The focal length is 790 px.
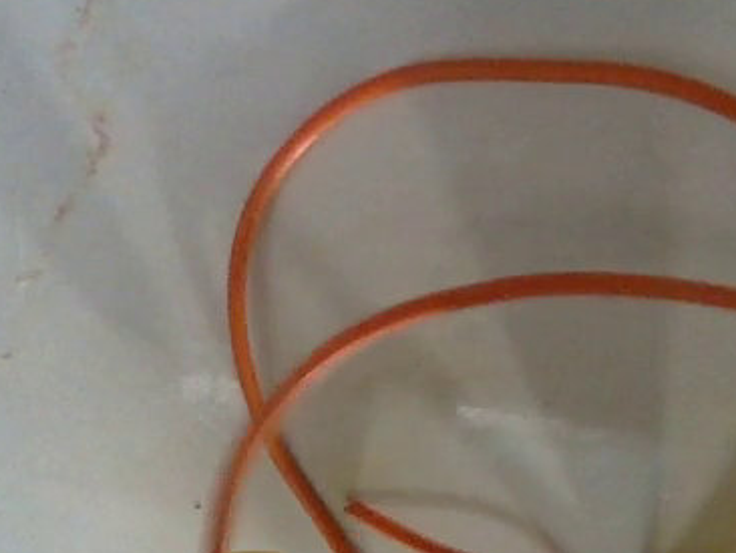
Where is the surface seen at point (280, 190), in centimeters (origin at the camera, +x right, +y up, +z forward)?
(-0.8, 0.8, 7.8)

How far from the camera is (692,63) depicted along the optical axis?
6.3cm

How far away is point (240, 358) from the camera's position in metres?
0.088

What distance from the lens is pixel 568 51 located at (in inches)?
2.59

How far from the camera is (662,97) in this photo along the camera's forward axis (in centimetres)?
6.5

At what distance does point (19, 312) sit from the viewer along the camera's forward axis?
93 millimetres

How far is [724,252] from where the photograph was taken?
0.069 m

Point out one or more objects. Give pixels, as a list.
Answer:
- springy orange-red cable (558, 288)

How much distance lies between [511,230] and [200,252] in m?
0.032

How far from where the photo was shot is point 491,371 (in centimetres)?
8.1

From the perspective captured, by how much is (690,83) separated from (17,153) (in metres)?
0.065

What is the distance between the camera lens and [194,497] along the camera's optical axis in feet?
0.326

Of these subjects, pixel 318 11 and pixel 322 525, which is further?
pixel 322 525

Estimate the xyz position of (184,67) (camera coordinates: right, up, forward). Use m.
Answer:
(-0.017, 0.019, 0.075)

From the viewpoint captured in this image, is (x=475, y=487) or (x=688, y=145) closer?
(x=688, y=145)

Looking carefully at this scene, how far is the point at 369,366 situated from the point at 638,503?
0.033 m
